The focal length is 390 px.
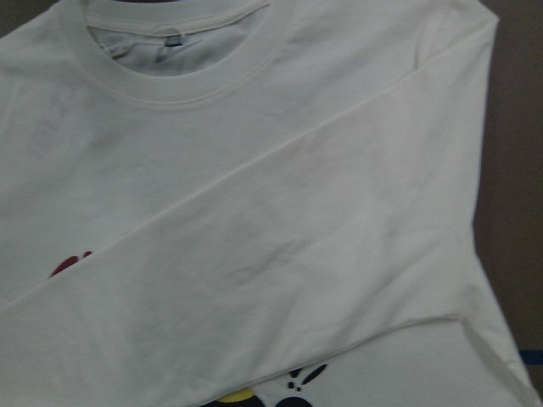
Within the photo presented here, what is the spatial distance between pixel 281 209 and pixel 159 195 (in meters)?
0.10

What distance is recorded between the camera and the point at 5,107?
32.4cm

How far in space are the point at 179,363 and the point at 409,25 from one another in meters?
0.30

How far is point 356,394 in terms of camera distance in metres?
0.27

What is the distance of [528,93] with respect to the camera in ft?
0.91

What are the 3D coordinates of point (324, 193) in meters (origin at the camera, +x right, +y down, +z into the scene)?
(0.038, -0.006, 0.289)

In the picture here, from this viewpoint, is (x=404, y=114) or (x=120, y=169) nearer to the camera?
(x=404, y=114)

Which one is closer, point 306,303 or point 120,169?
point 306,303

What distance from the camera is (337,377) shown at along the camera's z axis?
0.27 metres

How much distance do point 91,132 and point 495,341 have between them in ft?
1.10

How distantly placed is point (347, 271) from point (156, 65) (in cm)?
21.7

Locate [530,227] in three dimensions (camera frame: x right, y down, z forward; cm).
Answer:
(17.8, 1.8, 27.0)

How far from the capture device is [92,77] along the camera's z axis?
317 millimetres

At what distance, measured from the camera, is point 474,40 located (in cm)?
28.3

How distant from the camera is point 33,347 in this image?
0.31 metres

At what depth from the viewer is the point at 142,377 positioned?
0.961ft

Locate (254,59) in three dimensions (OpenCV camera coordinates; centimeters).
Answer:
(-1.4, -11.0, 30.2)

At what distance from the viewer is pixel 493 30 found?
28.2 cm

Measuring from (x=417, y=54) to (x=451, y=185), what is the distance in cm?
9.9

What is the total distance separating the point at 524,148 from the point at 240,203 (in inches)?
8.08

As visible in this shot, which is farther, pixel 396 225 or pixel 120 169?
pixel 120 169
